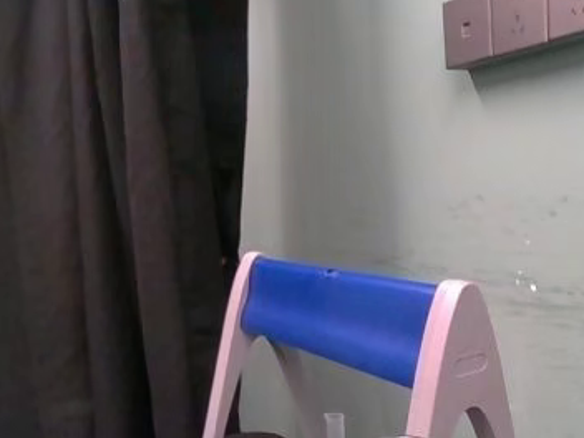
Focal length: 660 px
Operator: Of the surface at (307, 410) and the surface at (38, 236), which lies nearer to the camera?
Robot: the surface at (307, 410)
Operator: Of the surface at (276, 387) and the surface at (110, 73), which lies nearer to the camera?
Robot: the surface at (110, 73)
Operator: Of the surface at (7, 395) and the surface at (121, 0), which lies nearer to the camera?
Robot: the surface at (121, 0)
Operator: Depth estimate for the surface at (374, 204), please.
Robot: ~43.4 inches
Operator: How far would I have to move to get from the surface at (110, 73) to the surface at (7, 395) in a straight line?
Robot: ~23.9 inches
